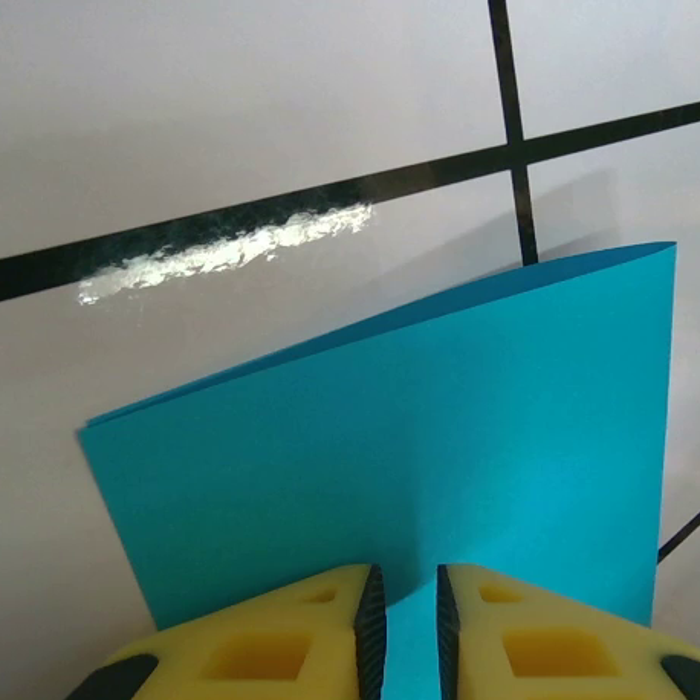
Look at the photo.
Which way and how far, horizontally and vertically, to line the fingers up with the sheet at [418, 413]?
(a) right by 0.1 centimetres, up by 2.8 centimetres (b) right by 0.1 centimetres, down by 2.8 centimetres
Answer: a
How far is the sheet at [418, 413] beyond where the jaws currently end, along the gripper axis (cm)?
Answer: 0.7 centimetres.
